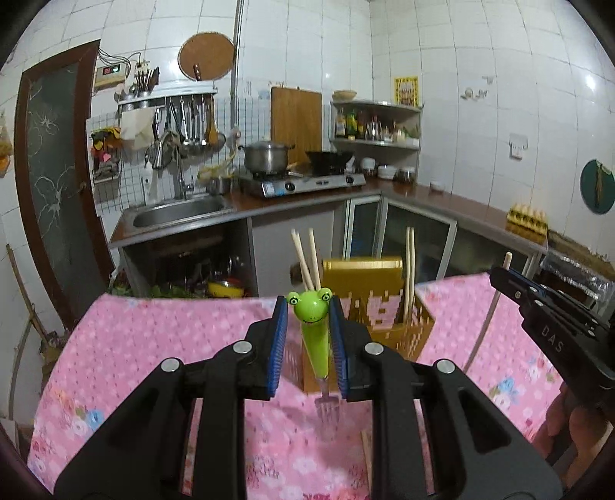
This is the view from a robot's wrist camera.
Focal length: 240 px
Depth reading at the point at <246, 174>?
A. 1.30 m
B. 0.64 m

A. 1.30 m

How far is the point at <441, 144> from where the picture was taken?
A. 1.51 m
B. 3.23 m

A. 1.51 m

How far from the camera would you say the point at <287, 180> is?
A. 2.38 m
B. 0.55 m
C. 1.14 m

C. 1.14 m

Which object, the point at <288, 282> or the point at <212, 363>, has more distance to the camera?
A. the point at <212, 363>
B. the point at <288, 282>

B. the point at <288, 282>

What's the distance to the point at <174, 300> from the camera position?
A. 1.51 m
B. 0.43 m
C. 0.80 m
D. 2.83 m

B. 0.43 m

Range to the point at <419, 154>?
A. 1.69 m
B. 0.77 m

A. 1.69 m

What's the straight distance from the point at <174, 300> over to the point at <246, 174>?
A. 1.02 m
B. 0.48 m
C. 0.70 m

A. 1.02 m

